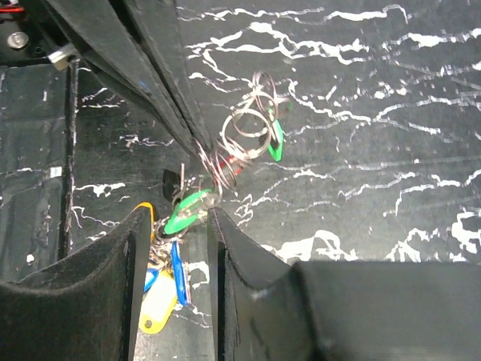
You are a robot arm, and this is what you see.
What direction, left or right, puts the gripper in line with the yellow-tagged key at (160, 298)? Left.
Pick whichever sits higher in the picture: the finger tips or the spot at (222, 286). The finger tips.
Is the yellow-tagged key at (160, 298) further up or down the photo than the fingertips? Down.
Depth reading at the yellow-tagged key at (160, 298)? 261 mm.
